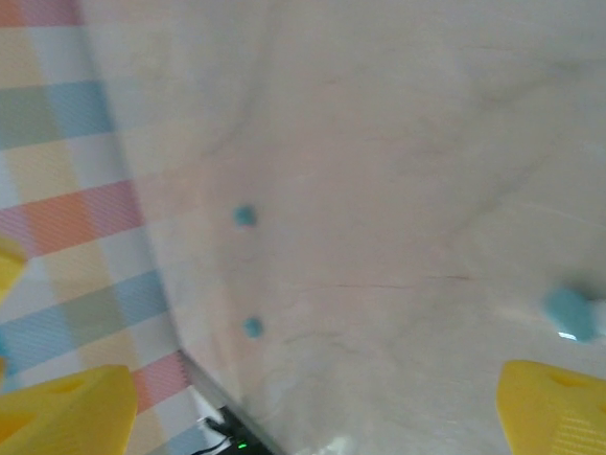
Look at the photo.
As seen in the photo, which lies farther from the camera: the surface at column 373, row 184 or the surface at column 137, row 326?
The farther one is the surface at column 137, row 326.
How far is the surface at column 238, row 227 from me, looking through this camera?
38.8 cm.
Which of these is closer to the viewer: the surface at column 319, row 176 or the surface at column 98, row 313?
The surface at column 319, row 176 sits closer.
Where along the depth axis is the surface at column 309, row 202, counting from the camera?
Approximately 28.0 cm.
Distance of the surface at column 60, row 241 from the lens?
About 68.9 cm.
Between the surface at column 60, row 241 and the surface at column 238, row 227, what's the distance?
Roughly 46.0 cm in a straight line.
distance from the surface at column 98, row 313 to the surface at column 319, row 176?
Roughly 63.0 cm in a straight line.
